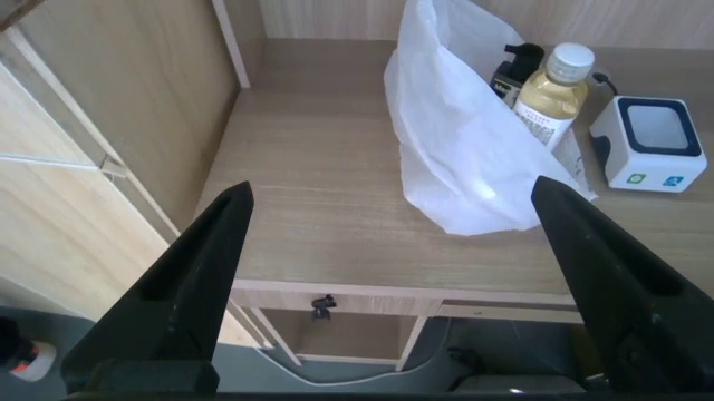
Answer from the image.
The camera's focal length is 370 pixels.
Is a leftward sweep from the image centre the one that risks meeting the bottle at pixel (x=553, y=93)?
no

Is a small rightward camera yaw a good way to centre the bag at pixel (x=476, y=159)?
yes

